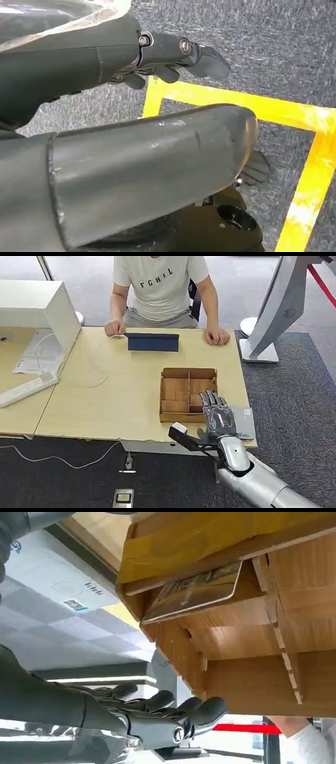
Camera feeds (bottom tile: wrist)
Camera-to-pixel x=250, y=710 range? Roughly is fine. Say it as you would aloud. Ten inches
Guess how far pixel x=214, y=543 is from the lens. Roughly is fine. Say it as you would aloud. Six inches
Find which of pixel x=76, y=583 and the small label at x=72, y=603 lies farther from the camera. The small label at x=72, y=603
